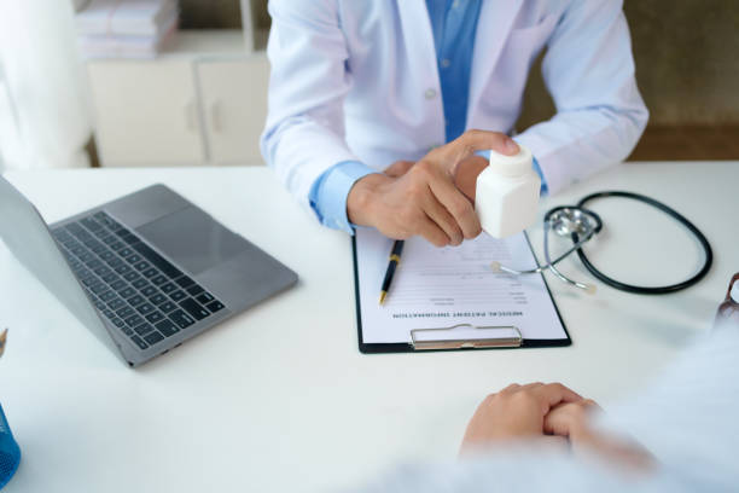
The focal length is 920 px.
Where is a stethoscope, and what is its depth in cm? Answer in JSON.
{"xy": [589, 227], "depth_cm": 111.0}
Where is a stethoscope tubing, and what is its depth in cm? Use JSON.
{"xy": [646, 288], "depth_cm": 101.1}
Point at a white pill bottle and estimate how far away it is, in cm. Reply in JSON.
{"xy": [507, 193], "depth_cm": 86.6}
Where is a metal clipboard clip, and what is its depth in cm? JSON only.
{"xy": [467, 338], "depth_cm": 94.2}
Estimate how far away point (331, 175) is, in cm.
111.5
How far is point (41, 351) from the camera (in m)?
0.928
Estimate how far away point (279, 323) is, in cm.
96.6
